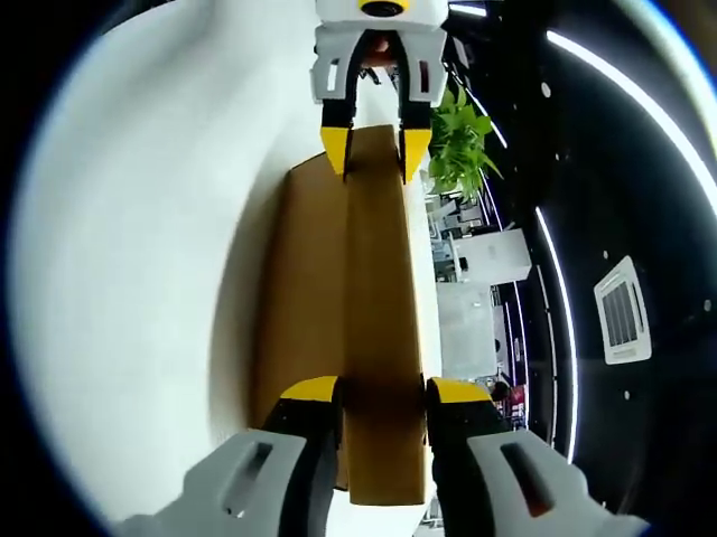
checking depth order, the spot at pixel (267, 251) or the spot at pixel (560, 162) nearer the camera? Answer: That would be the spot at pixel (267, 251).
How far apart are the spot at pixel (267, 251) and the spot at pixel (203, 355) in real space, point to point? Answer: Best guess: 11.3cm.
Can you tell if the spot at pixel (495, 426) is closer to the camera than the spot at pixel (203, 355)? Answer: yes
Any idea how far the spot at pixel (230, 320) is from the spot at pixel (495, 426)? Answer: Close to 18.2cm.
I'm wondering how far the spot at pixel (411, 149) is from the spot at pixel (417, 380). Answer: The distance is about 16.1cm.
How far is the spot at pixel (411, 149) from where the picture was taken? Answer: 16.5cm.
